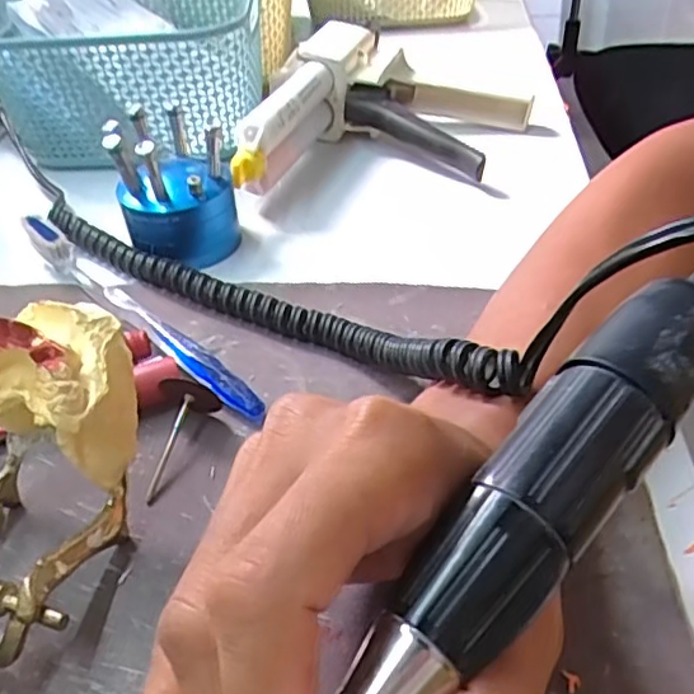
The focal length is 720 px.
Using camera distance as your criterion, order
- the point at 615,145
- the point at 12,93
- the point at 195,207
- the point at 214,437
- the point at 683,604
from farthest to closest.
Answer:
the point at 615,145
the point at 12,93
the point at 195,207
the point at 214,437
the point at 683,604

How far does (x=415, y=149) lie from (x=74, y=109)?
0.678 feet

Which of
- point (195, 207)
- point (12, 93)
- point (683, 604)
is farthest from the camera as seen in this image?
point (12, 93)

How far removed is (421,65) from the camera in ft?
2.315

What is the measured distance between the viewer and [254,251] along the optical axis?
0.391 meters

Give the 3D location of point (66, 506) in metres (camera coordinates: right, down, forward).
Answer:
(-0.102, 0.058, 0.260)

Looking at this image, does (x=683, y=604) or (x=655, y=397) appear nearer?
(x=655, y=397)

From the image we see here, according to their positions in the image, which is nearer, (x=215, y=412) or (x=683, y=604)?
(x=683, y=604)

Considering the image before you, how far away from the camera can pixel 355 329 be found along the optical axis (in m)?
0.308

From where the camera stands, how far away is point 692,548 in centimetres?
23.7

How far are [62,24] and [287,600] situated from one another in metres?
0.440

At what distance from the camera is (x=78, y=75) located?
0.421m

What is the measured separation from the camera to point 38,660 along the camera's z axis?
21.6 centimetres

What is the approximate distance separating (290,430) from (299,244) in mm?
248

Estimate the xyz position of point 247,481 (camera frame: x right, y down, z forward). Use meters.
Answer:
(-0.021, 0.029, 0.153)

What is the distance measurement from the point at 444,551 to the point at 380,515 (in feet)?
0.051

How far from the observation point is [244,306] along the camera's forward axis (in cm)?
33.2

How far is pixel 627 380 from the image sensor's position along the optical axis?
0.507 ft

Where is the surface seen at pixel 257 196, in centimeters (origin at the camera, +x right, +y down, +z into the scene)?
(-5.1, -8.6, 41.2)

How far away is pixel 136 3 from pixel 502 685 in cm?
49.0

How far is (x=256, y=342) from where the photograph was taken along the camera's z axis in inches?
12.85

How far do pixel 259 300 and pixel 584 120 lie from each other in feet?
5.190

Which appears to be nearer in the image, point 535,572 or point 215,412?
point 535,572
